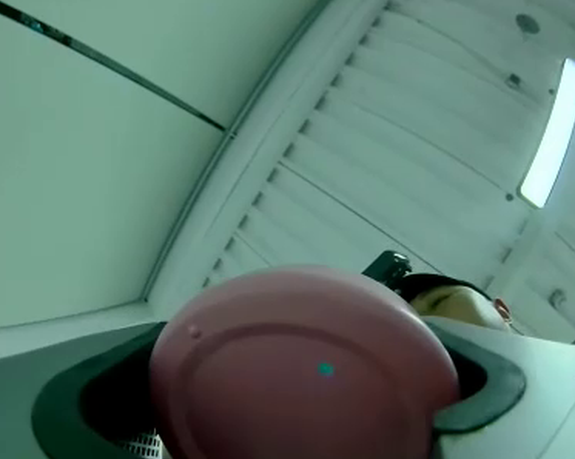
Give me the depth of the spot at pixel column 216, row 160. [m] about 1.70 metres
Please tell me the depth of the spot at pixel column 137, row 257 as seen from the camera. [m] about 1.68 metres
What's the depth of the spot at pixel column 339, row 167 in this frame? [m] about 1.74 metres
